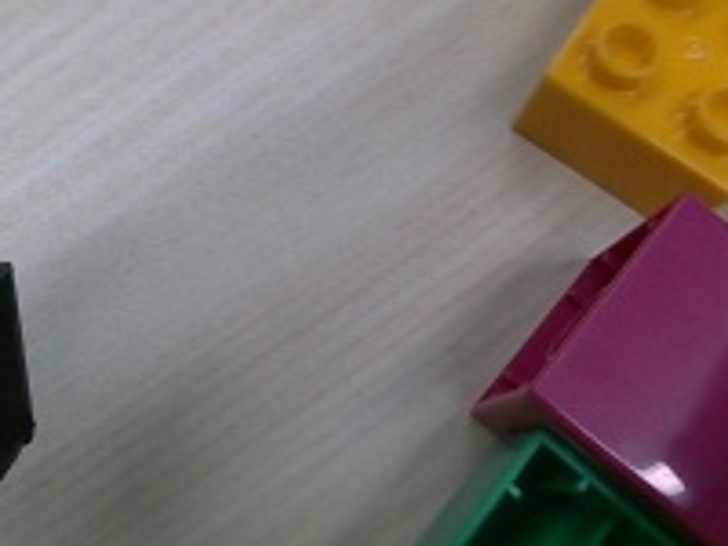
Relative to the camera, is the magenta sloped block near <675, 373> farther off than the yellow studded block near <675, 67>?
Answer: no
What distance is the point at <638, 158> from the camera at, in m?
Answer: 0.114
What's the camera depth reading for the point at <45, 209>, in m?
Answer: 0.121
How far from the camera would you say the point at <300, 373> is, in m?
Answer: 0.118
